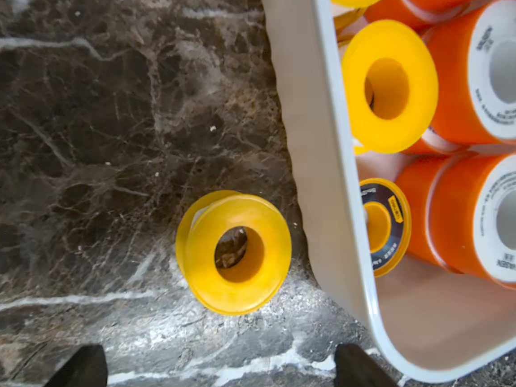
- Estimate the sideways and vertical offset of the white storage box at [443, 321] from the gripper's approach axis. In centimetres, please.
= right: 12.7, then down: 5.1
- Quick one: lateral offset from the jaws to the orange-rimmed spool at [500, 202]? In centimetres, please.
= right: 15.4
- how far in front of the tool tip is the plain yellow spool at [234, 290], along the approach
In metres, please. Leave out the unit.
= 0.050
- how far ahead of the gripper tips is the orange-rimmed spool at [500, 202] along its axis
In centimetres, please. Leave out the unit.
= 8.0
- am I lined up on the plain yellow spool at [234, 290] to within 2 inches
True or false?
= true
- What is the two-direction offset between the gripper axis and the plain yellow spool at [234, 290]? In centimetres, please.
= right: 0.8, then down: 2.2
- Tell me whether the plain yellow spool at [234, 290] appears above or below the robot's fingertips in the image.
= above
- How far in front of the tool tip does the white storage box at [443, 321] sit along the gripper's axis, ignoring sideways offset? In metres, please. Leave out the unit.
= 0.057
